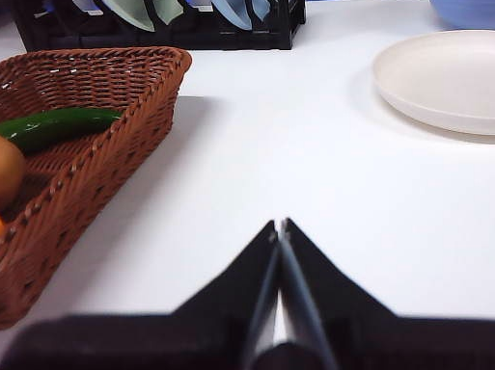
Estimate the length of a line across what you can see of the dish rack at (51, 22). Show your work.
True size: about 42.4 cm
Edges: (17, 24), (304, 7)
Size in the image = sqrt((304 - 17)^2 + (24 - 7)^2) = 288 px
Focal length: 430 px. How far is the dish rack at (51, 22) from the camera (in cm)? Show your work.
Depth = focal length * true size / size in the image = 430 * 42.4 / 288 = 63.3 cm
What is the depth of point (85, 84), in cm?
44.1
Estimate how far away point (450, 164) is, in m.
0.334
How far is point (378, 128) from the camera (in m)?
0.390
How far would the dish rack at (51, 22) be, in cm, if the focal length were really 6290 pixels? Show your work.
Depth = focal length * true size / size in the image = 6290 * 42.4 / 288 = 926.0 cm
